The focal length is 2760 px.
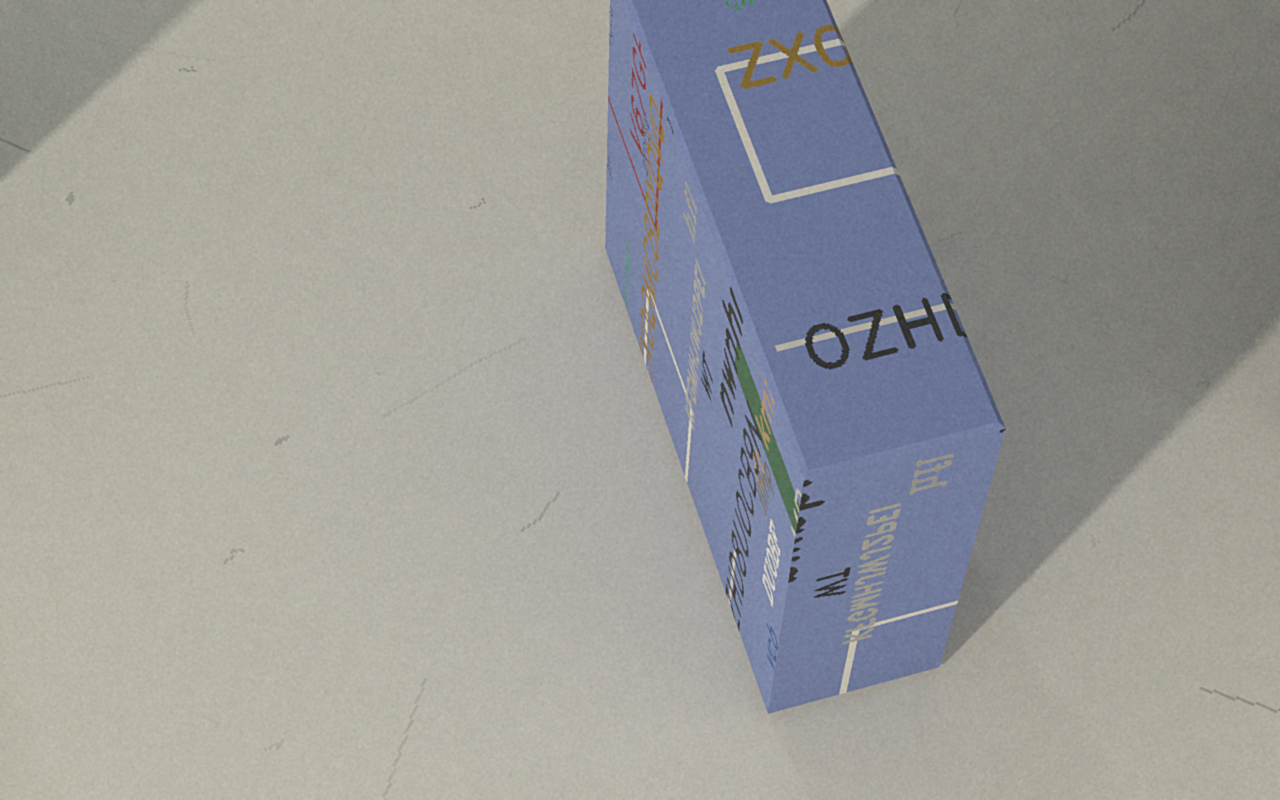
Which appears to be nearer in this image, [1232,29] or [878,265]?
[878,265]

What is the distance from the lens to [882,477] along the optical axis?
343 mm

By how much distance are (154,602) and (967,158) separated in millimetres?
149

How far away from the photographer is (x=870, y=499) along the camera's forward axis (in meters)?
0.347

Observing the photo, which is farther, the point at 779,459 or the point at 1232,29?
the point at 1232,29

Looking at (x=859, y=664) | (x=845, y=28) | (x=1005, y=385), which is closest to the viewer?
(x=859, y=664)

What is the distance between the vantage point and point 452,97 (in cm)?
45.3

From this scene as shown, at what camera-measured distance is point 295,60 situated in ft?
1.497

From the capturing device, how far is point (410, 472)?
0.418 m

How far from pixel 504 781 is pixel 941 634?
0.066 m

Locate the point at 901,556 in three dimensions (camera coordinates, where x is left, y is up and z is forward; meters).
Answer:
(-0.035, -0.021, 0.365)

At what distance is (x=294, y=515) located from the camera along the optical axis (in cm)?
41.4

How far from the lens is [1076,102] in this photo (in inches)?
17.93

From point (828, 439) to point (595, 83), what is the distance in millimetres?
133

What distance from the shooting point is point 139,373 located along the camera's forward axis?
42.6cm

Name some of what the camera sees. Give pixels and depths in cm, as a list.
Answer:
- box [795, 339]: 34.6 cm

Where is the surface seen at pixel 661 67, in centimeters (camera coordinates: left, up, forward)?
(-0.3, 4.4, 36.7)

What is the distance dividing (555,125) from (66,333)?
8.6cm
